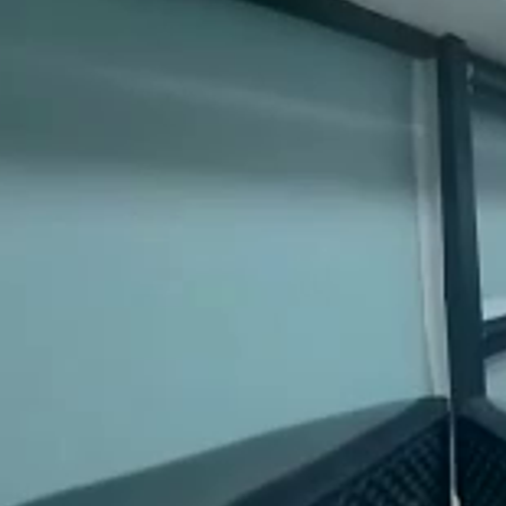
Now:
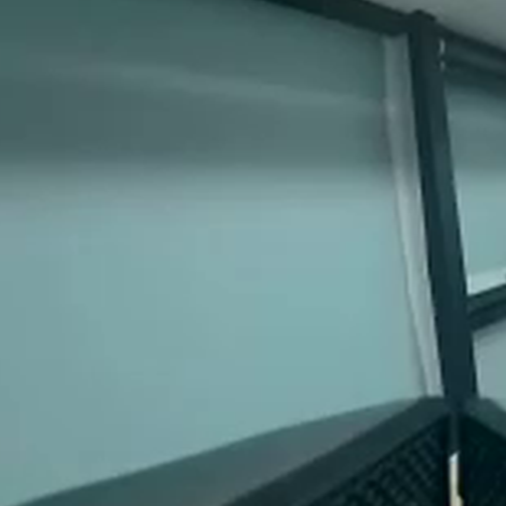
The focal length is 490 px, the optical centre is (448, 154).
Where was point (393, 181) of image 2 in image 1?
[415, 203]
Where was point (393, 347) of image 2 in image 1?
[405, 369]
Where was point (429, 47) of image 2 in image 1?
[457, 70]
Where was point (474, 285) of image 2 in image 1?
[490, 311]
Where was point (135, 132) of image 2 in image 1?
[162, 140]
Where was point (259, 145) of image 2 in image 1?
[284, 159]
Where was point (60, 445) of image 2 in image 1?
[67, 446]
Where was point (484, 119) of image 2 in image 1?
out of view
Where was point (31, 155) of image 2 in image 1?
[58, 156]
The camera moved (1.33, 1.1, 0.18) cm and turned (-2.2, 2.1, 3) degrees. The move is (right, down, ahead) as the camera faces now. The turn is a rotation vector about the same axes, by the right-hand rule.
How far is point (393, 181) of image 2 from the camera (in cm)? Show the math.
In image 1: (415, 203)
Lens distortion: small
With the camera's turn undone = (415, 203) rotated by (2.2, -2.1, -3) degrees = (399, 186)
Shift in x = 399 - 393 = 6 px, too small to triangulate
Depth ~ 132.2 cm
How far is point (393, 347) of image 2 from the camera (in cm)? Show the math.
In image 1: (405, 369)
Lens distortion: too large to triangulate
Depth ~ 121.1 cm
